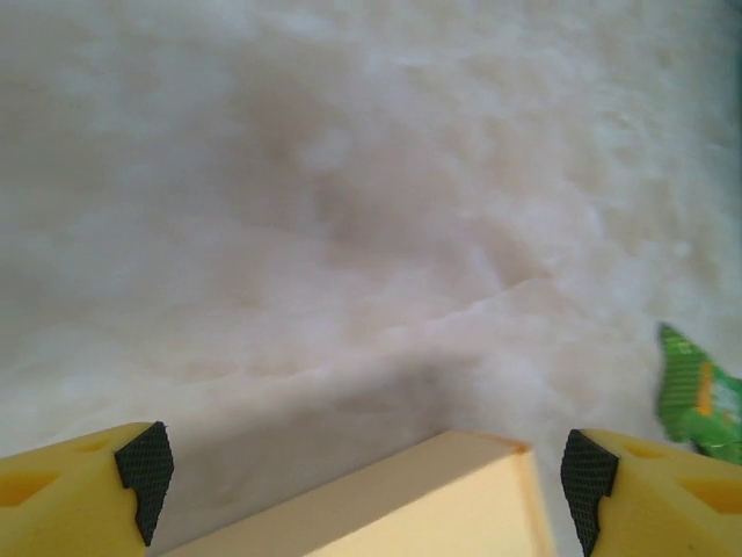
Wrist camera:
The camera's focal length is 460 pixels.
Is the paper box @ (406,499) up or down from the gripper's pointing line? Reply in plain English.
To aim directly at the paper box @ (406,499), the end effector must shift, in its own frame, down.
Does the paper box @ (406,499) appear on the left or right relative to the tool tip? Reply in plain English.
Relative to the gripper, the paper box @ (406,499) is on the right.
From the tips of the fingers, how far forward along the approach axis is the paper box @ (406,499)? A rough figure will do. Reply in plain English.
Counting only the direction the gripper points, the paper box @ (406,499) is ahead of the jaw tips by 0.03 metres.
